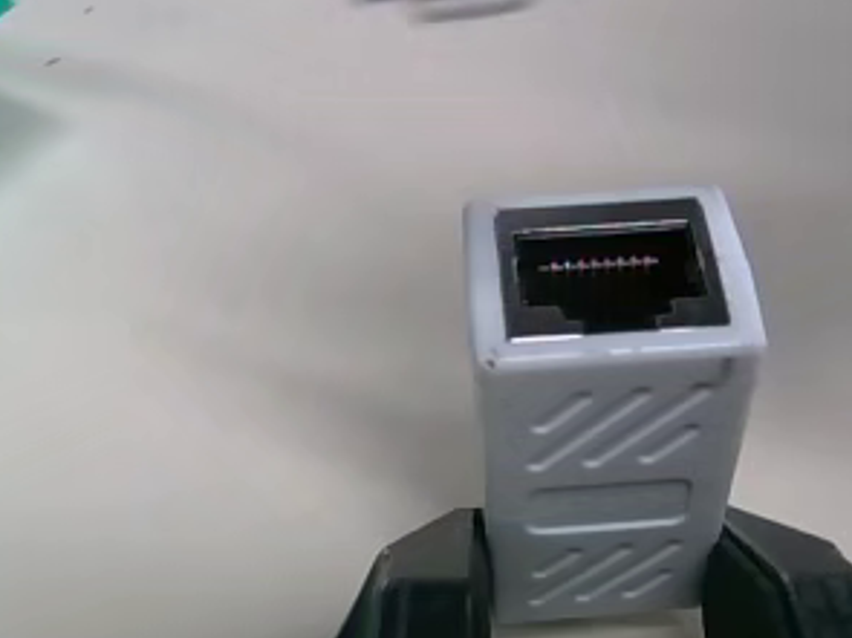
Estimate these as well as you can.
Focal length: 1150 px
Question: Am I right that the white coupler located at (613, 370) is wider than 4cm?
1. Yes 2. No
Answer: 2.

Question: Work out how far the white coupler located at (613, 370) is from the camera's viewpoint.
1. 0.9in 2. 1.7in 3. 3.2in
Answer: 3.

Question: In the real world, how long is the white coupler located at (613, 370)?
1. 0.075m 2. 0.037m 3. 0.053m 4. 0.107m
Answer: 2.

